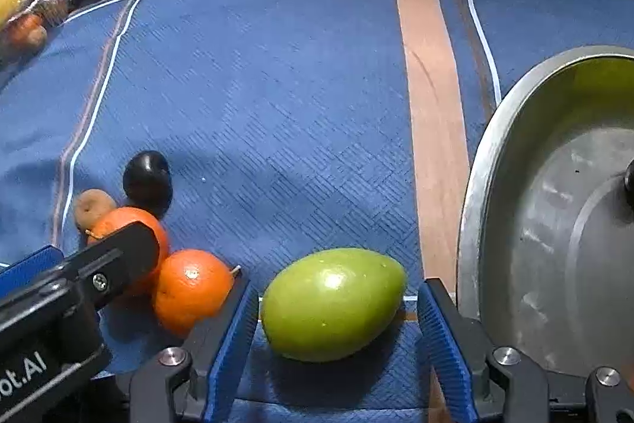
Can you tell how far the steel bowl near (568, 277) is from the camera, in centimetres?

Roughly 13.9 centimetres.

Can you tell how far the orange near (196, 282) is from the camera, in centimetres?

Roughly 12.5 centimetres.

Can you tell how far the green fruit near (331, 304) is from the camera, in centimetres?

Roughly 11.5 centimetres.

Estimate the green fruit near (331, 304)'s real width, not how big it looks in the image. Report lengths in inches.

Just about 2.1 inches.

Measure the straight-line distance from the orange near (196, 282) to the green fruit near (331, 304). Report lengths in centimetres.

Straight line: 5.2 centimetres.

